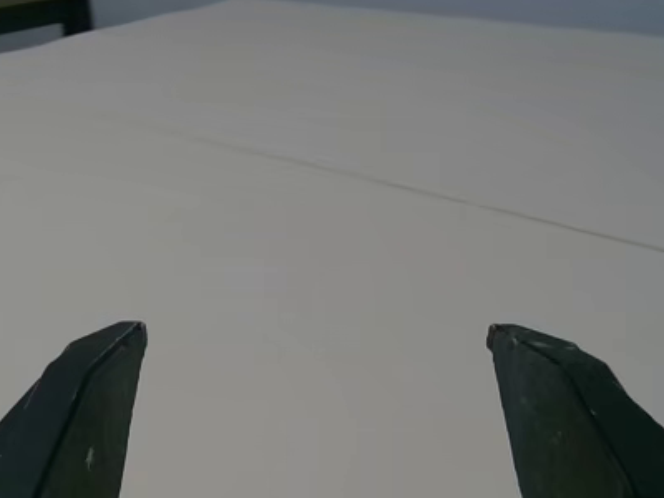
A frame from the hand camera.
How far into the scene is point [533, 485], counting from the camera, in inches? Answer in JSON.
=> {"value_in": 4.2}
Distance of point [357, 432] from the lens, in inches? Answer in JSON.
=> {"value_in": 9.5}
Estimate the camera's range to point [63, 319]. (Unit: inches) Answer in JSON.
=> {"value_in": 11.5}
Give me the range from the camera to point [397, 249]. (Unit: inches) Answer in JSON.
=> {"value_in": 14.5}
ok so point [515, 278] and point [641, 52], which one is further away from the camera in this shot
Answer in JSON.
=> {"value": "point [641, 52]"}
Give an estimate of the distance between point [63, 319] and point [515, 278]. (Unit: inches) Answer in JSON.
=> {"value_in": 8.8}
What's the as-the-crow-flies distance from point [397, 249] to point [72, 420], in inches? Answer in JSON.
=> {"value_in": 11.5}
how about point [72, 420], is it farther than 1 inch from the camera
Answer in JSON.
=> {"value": true}
